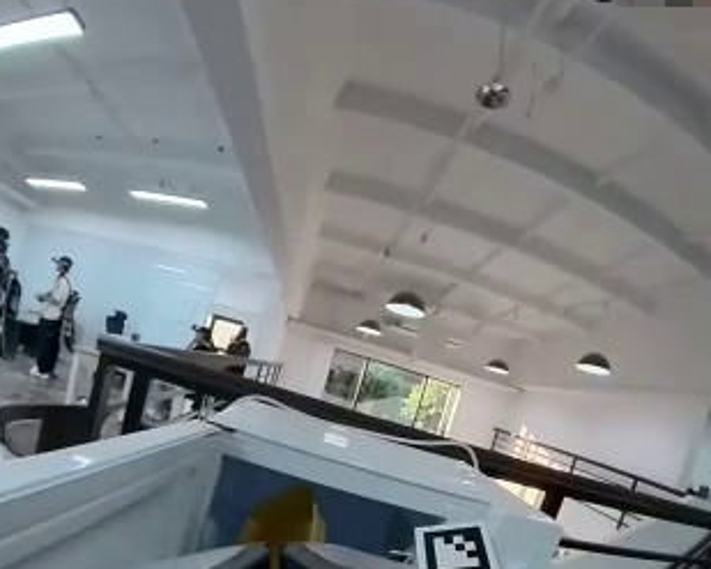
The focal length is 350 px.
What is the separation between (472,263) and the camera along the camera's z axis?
607.7 cm

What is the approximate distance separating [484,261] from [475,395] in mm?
2454

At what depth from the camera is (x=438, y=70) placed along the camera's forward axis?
9.926 feet

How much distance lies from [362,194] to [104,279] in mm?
3996

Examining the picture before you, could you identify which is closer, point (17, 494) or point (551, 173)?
point (17, 494)

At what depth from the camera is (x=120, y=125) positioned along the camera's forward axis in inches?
156.11

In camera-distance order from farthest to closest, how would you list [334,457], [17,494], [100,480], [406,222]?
[406,222] > [334,457] > [100,480] > [17,494]

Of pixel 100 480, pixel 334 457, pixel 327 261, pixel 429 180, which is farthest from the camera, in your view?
pixel 327 261

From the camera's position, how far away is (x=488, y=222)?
504.3 centimetres

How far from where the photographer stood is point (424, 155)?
13.460 ft

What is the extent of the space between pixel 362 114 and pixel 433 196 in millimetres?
1558

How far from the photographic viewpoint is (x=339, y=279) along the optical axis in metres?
6.374

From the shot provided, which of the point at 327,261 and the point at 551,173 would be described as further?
the point at 327,261

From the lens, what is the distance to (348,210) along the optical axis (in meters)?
5.450

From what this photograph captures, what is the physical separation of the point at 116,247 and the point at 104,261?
0.928 feet

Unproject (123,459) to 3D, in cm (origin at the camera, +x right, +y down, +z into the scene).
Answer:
(-14.7, 10.8, 17.0)

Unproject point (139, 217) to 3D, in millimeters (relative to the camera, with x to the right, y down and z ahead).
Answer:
(-3291, -1204, 4883)

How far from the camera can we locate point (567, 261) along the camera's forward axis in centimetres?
513.6

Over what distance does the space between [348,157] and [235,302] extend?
8.358 ft

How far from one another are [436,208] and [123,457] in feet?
17.050

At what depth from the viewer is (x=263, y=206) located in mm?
2596

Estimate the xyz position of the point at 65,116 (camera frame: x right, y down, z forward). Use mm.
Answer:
(-3682, -2557, 3688)

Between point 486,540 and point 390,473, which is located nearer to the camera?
point 486,540
